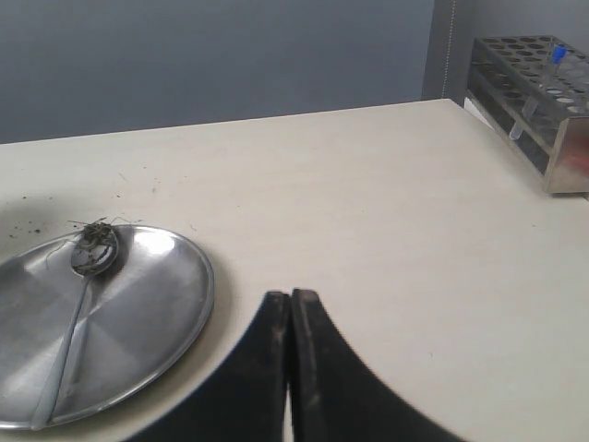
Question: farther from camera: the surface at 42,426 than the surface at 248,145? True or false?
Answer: False.

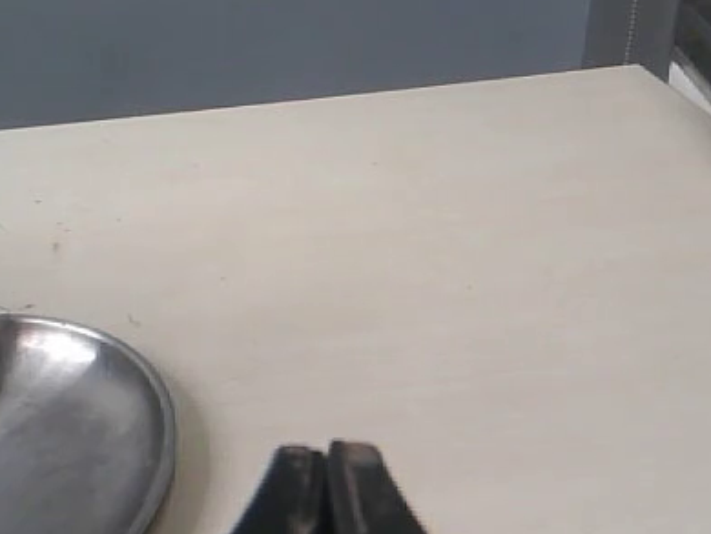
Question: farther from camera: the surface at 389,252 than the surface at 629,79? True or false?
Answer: False.

